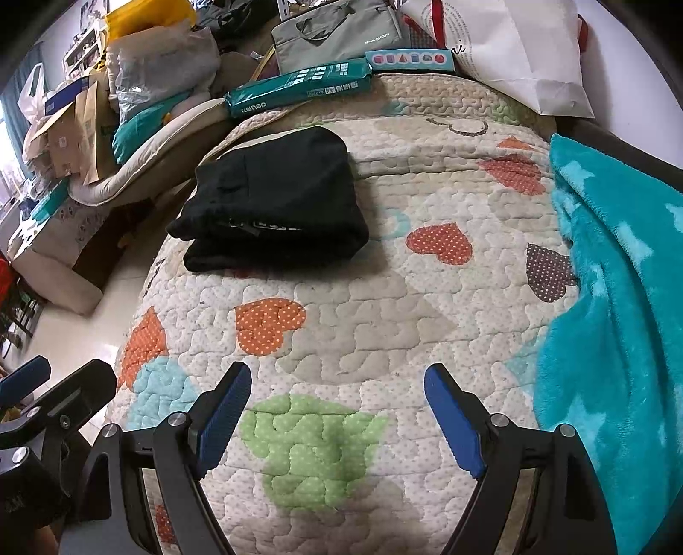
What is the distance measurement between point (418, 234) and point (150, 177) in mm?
621

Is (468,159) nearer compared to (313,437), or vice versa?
(313,437)

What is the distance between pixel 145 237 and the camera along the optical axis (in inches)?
38.43

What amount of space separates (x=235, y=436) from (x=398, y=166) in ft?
1.082

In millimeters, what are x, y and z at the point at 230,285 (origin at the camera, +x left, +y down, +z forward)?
(100, -8, 232)

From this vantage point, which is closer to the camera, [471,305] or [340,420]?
[340,420]

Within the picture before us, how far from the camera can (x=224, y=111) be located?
45.2cm

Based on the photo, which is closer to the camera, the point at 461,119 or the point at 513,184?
the point at 513,184

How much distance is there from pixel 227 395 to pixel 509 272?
23.4 cm

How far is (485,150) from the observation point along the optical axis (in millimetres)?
272

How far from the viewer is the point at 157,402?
0.172 metres

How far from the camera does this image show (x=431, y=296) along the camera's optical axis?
20.1cm

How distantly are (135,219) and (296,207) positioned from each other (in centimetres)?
124.1

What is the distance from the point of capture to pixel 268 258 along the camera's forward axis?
9.01 inches

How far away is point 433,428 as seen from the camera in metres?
0.141

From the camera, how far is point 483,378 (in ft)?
0.508

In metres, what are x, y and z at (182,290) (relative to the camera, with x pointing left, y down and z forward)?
(0.161, -0.003, 0.239)
